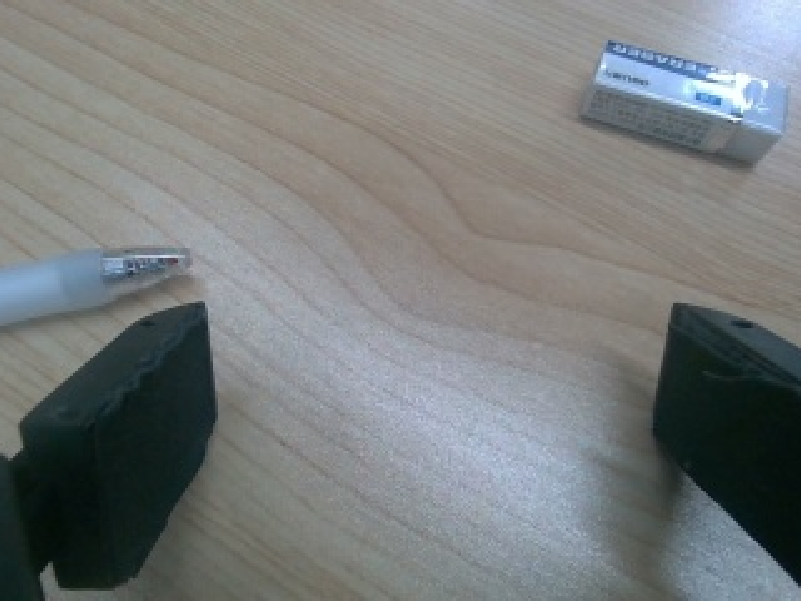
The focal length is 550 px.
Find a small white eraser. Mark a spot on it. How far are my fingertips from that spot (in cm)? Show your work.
Where the fingertips would meet: pixel (430, 331), depth ≈ 11.2 cm
Small white eraser: pixel (687, 103), depth ≈ 12.5 cm
Ahead = object depth - fingertip depth = 12.5 - 11.2 = 1.3 cm
Right of the fingertips ≈ 6.0 cm
Down from the fingertips ≈ -5.2 cm
Distance = √(ahead² + right² + down²) = √(1.3² + 6.0² + (-5.2)²) = 8.0 cm
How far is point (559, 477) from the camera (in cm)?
9.7
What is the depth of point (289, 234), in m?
0.121
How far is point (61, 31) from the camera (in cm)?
15.5
